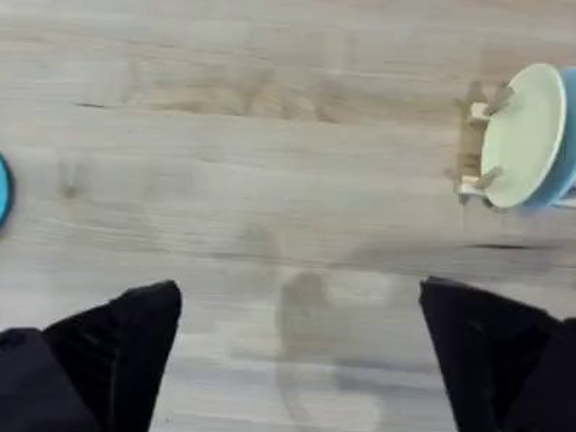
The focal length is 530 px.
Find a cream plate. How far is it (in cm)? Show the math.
Pixel: (524, 132)
Endpoints: (494, 204), (553, 66)
Span in the image = sqrt((553 - 494)^2 + (204 - 66)^2) = 150 px
Real span ≈ 11.3 cm
Distance from the camera = focal length * real span / span in the image = 530 * 11.3 / 150 = 39.9 cm
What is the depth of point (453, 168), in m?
0.49
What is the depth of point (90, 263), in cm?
50.0
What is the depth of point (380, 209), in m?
0.49
